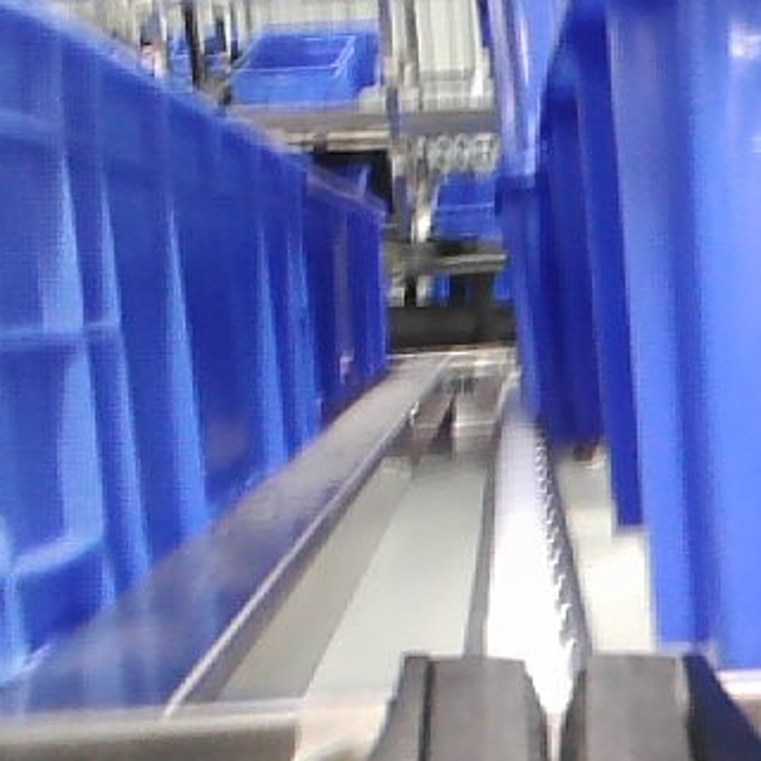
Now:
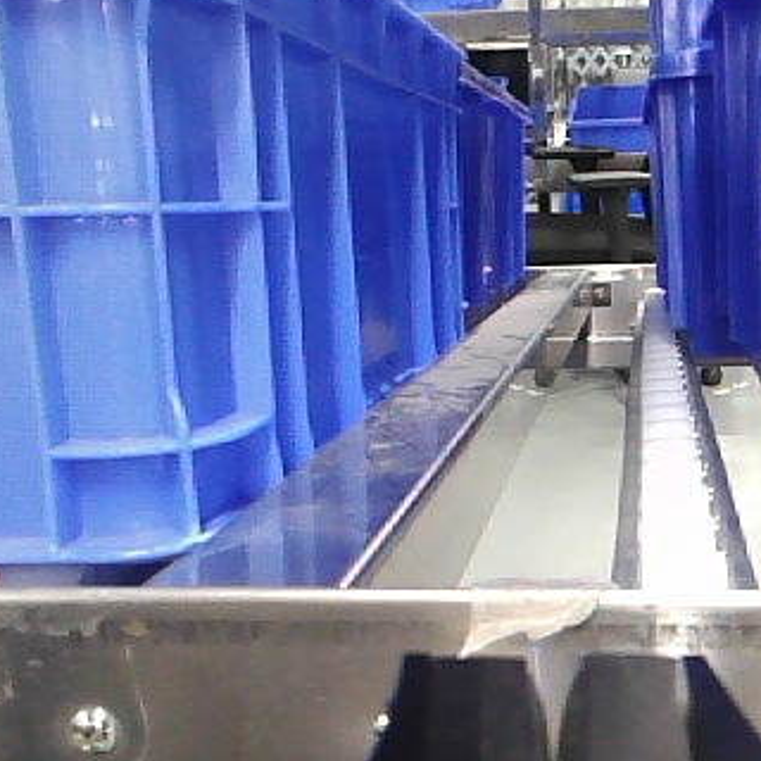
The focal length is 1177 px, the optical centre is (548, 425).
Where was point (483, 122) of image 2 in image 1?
[336, 222]
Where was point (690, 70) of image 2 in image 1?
[530, 168]
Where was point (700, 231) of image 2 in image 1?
[549, 322]
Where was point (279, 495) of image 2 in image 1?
[111, 616]
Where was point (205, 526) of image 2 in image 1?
[33, 654]
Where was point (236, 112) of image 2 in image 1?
[58, 240]
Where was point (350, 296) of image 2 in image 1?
[191, 408]
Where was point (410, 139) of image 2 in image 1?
[252, 247]
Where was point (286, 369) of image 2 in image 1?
[122, 488]
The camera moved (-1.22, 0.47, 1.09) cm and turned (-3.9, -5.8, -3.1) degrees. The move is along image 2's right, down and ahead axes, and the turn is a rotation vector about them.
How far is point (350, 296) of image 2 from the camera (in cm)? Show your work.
Same point in image 1: (191, 408)
Lens distortion: small
With the camera's turn undone = (191, 408) rotated by (3.9, 5.8, 3.1) degrees = (320, 313)
Disparity in x = 320 − 350 = -30 px
Pixels from centre = 320 − 548 = -228 px
Depth = (focal length × move right − pixels from centre × move ahead) / disparity = (1177 × (-1.22) − (-228) × 1.09) / (-30) = (-1435.94 − (-248.52)) / (-30) = -1187.42 / (-30) = 39.6 cm
